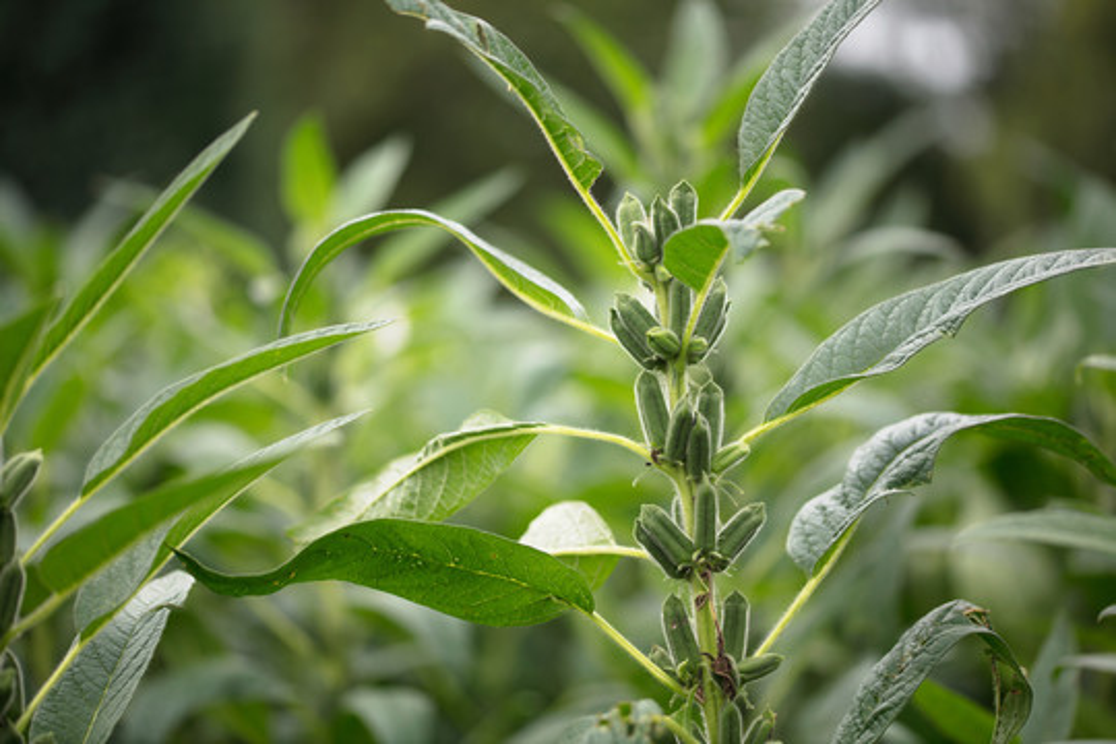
1. Teleop here, how wide is the green seed pod at (652, 410) so I can set the jaws?
9 mm.
2. How long is the green seed pod at (652, 410) physically?
25 mm.
3. The green leaf at (428, 573) length?
118 mm.
